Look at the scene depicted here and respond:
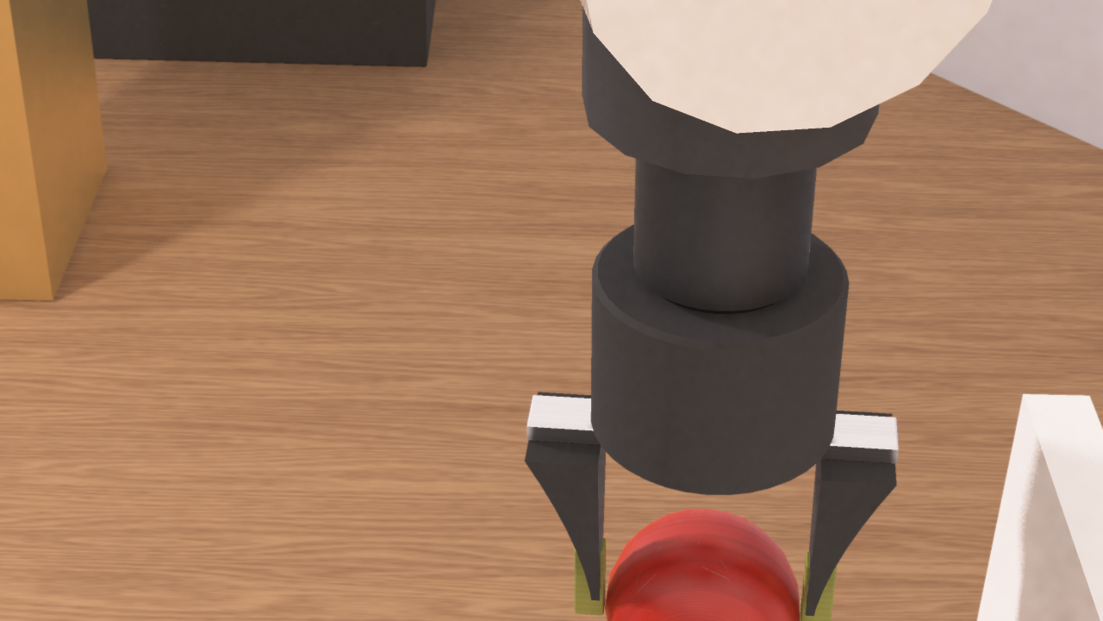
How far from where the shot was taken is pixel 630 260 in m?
0.523

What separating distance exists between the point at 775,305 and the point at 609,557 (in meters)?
1.812

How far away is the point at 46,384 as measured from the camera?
2.556 metres

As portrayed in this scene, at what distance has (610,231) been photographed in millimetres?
2923

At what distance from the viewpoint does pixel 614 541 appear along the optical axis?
7.597ft

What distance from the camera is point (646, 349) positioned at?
498 mm

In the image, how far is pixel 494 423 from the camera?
2.507 metres

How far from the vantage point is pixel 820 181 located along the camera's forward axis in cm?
307.0

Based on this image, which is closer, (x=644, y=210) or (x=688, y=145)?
(x=688, y=145)

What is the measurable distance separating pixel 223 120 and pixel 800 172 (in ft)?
9.172

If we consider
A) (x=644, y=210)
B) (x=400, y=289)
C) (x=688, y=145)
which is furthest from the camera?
(x=400, y=289)

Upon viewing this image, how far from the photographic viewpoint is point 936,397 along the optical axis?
2582mm

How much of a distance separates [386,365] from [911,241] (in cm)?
86.5

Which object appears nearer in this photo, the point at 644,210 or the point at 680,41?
the point at 680,41

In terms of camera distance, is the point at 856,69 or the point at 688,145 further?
the point at 688,145

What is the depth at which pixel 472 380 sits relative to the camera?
258.7cm

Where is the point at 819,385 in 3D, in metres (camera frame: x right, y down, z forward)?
(0.073, 0.020, 0.511)

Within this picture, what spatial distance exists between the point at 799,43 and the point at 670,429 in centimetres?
12.9

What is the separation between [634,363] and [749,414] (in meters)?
0.033

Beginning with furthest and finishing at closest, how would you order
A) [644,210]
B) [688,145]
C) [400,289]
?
[400,289] > [644,210] > [688,145]

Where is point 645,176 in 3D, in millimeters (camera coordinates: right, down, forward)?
(24, -35, 489)

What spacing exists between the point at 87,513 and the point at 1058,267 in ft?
4.863

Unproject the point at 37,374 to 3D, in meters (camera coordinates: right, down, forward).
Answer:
(-0.702, 0.088, 2.573)
